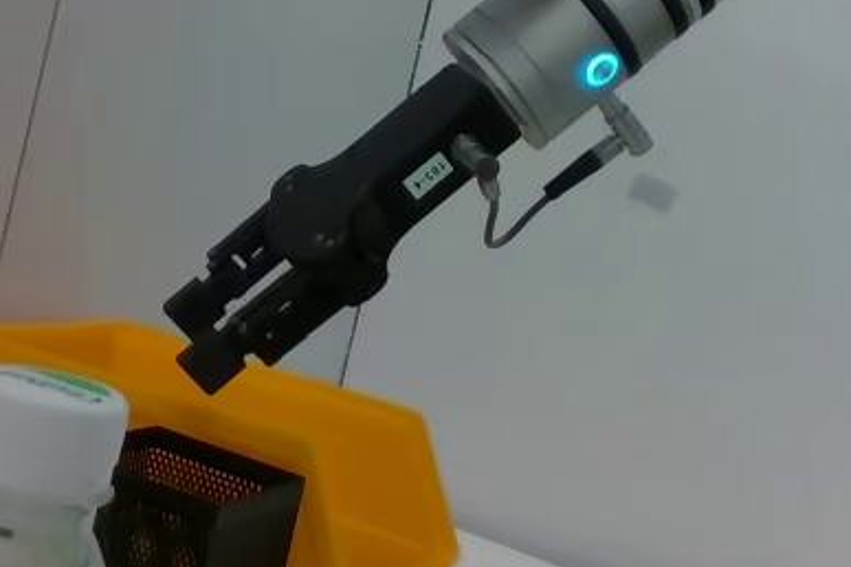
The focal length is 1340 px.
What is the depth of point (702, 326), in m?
0.932
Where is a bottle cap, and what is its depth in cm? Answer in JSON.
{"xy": [36, 434], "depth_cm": 24.7}
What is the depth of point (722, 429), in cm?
91.8
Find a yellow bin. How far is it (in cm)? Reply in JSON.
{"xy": [374, 554], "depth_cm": 66.3}
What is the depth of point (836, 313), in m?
0.897
